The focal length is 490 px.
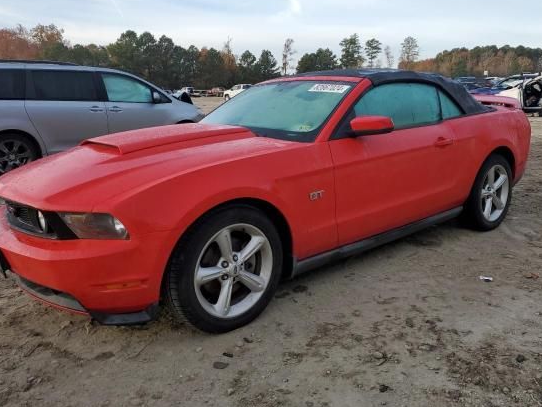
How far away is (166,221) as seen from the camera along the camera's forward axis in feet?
7.87

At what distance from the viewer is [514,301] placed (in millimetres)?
3067

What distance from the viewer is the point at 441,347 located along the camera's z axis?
8.42 feet

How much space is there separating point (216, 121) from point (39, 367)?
82.4 inches

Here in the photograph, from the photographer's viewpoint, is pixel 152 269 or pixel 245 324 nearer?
pixel 152 269

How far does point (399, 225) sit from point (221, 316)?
1.62 m

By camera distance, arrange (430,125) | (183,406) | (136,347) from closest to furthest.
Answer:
(183,406) → (136,347) → (430,125)

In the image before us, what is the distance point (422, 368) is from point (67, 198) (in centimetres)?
194

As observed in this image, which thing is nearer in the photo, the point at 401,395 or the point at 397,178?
the point at 401,395

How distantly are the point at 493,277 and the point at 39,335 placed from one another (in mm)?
2972

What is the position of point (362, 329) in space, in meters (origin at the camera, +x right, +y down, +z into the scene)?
(0.52, 0.72, 2.79)

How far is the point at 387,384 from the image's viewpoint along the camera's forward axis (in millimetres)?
2289

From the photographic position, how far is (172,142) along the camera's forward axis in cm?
301

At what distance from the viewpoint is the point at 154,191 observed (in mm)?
2417

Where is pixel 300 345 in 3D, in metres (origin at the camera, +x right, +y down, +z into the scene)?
(0.16, 0.77, 2.64)

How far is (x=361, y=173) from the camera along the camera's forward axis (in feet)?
10.6

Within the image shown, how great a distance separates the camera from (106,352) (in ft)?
8.65

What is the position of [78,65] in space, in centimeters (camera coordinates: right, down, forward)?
(-313, -225, 796)

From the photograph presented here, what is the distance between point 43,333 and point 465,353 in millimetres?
2323

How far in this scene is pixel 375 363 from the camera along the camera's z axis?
2457 mm

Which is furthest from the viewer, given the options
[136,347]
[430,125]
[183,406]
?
[430,125]

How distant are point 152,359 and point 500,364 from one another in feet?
5.76
